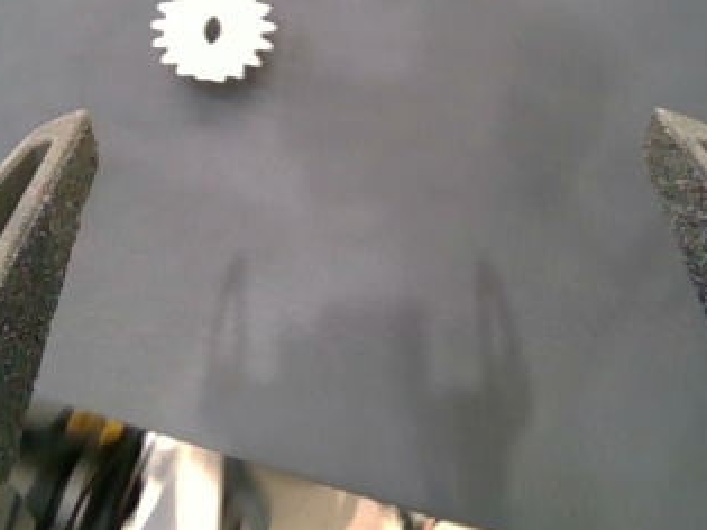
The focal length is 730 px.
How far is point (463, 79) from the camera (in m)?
0.307
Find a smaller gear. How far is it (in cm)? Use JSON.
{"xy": [214, 28], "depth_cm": 29.7}
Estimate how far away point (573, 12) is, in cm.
30.9
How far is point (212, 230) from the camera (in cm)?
30.4
